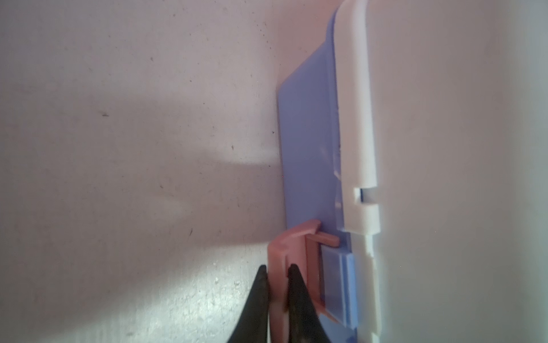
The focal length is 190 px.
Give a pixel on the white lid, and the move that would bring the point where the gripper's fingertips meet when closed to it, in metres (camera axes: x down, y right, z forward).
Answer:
(355, 119), offset (-0.070, 0.034, -0.015)

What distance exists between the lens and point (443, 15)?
6.1 cm

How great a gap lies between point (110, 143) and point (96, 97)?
0.076 feet

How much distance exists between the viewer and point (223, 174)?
0.133 m

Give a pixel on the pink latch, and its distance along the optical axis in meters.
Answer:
[293,240], 0.096 meters

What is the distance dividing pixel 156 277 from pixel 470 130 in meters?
0.155

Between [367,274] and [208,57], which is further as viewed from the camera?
[208,57]

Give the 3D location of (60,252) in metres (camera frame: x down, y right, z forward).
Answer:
(0.038, -0.104, 0.092)

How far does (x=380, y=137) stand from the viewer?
0.076 m

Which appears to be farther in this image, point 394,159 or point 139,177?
point 139,177

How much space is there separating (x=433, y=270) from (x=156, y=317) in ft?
0.455

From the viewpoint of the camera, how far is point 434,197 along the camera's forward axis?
6.5 centimetres

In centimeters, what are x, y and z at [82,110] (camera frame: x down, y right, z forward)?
(-2.8, -10.0, 9.9)

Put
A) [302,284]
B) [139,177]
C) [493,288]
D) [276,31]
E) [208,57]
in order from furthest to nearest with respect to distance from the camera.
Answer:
[276,31] > [208,57] > [139,177] > [302,284] > [493,288]

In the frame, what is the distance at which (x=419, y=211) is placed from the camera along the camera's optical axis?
0.223 ft

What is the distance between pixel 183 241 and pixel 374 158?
115 mm

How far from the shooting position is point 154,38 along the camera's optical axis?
116 mm

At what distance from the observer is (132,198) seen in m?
0.107

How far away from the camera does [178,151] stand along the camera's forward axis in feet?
0.393
